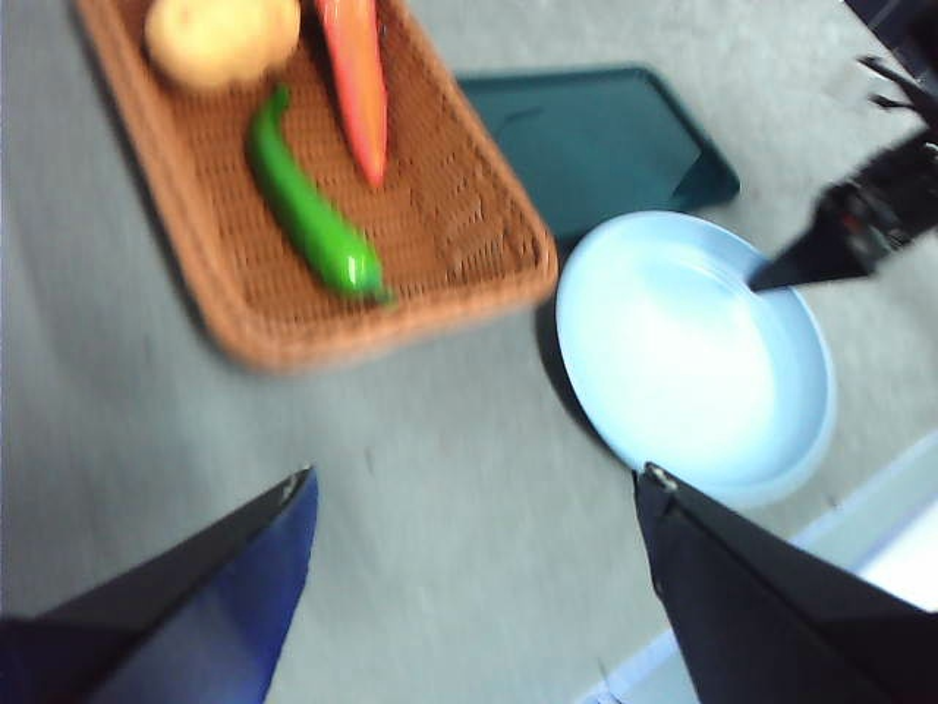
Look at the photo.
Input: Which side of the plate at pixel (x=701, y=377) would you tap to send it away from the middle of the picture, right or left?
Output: Left
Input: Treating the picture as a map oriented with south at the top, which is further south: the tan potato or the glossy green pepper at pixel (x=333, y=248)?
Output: The tan potato
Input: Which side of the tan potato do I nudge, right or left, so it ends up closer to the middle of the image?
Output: Left
